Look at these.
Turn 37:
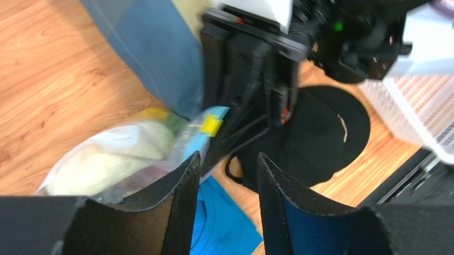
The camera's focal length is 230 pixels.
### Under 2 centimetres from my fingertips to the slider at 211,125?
no

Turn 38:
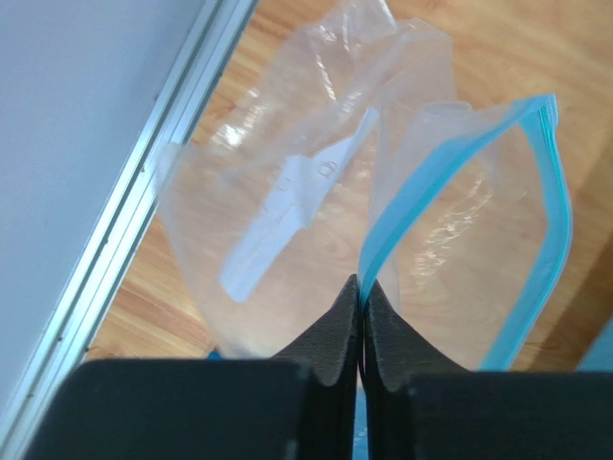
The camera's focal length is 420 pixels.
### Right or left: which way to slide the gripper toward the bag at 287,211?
Hmm, left.

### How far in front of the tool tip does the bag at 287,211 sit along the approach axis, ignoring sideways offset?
14.4 centimetres along the approach axis.

